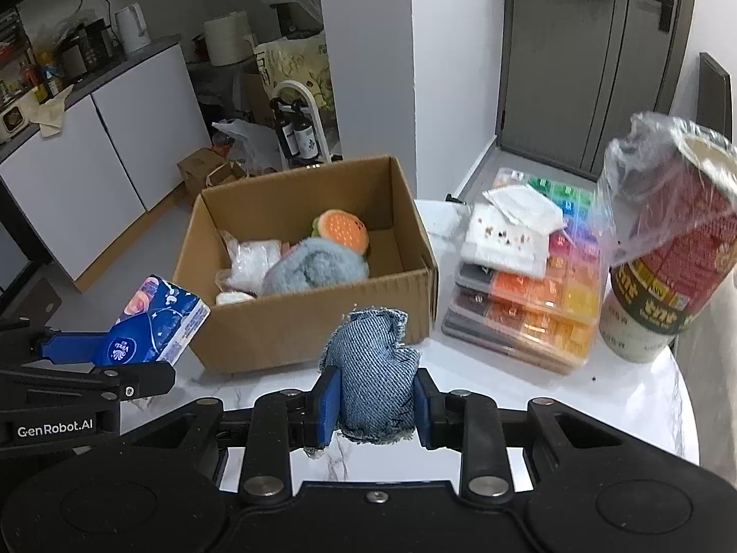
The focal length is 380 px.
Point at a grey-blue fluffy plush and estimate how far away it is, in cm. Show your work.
Location: (316, 262)
Endpoints: (268, 271), (358, 255)
Span in pixels = √((358 − 268)² + (271 − 255)²) = 91 px
True span ≈ 7.8 cm
Depth = focal length × true span ÷ span in pixels = 380 × 7.8 ÷ 91 = 32.6 cm
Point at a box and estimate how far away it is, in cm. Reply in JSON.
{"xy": [268, 332], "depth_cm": 27.9}
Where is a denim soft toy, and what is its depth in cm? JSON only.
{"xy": [376, 364], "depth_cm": 13.9}
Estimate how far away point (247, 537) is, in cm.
4.4
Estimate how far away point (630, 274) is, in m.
0.271
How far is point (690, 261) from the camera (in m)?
0.210
